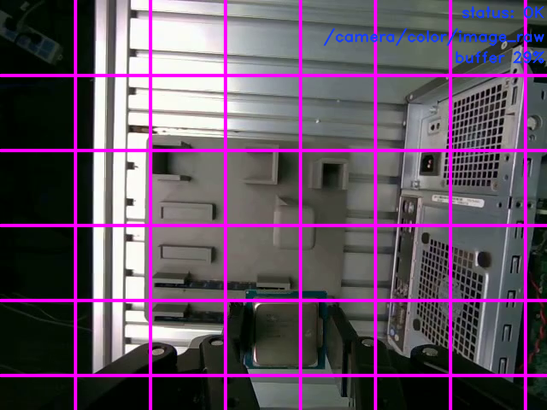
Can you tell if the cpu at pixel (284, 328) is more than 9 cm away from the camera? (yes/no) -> Yes.
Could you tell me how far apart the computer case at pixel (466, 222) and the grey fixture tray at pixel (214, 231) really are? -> About 23.9 cm.
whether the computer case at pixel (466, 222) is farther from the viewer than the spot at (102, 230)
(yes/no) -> No.
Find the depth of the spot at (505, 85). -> About 23.1 cm.
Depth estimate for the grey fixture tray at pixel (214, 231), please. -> About 36.9 cm.
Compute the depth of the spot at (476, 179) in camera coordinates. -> About 25.8 cm.
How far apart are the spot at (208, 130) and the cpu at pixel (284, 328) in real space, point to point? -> About 26.7 cm.
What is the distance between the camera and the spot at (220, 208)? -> About 36.7 cm.
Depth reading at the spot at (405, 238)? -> About 34.8 cm.
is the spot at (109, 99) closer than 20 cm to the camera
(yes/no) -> No.
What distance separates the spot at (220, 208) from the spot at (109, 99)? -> About 16.8 cm.
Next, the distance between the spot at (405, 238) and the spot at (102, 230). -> About 32.6 cm.
